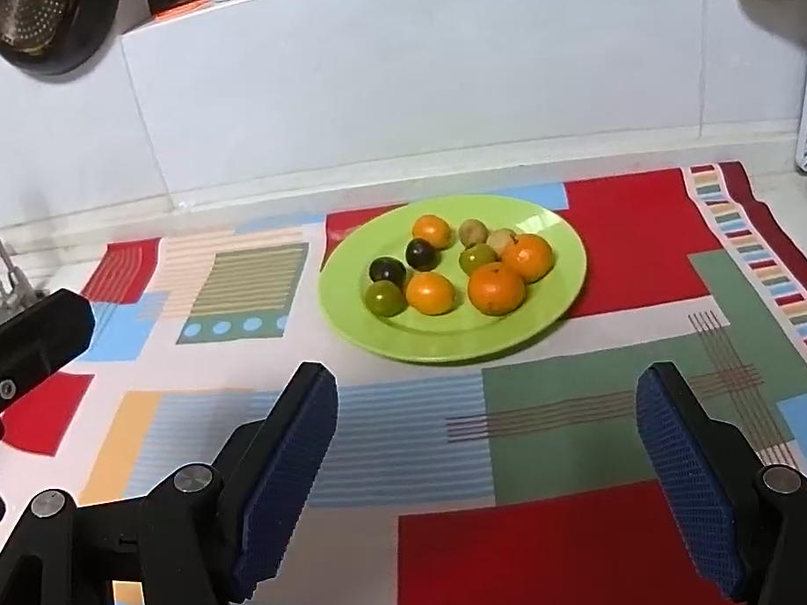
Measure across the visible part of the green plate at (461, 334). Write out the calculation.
Real size: about 21.6 cm
Edge pixels: (319, 296), (586, 261)
Size in the image = sqrt((586 - 319)^2 + (296 - 261)^2) = 269 px
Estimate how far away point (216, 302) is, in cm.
45.4
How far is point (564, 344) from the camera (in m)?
0.38
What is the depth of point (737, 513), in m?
0.07
